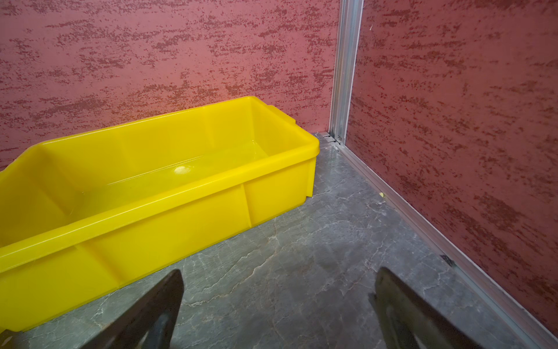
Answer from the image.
Q1. How do the surface at [317, 146] and the surface at [205, 147] compare, which is closer to the camera?
A1. the surface at [317, 146]

Q2. Camera-to-surface at [301, 73] range, in cm?
A2. 43.9cm

Q3. What is the depth value of the surface at [142, 175], in cm?
A3. 36.9cm

